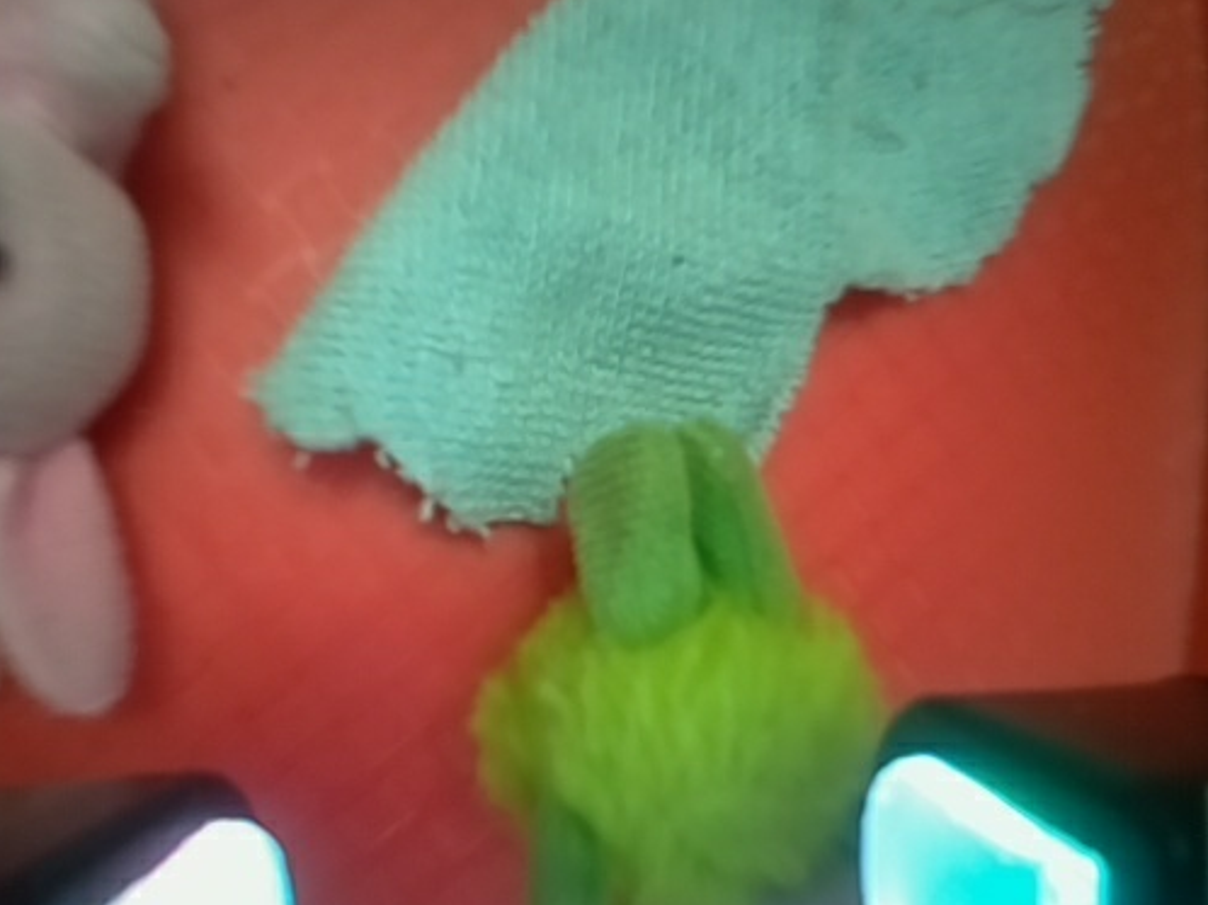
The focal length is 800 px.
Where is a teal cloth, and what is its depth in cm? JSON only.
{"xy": [702, 190], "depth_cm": 9.8}
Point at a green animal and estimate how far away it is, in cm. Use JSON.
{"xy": [685, 782], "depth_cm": 7.6}
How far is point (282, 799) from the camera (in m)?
0.100
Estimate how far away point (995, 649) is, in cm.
11.7
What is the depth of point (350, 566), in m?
0.102
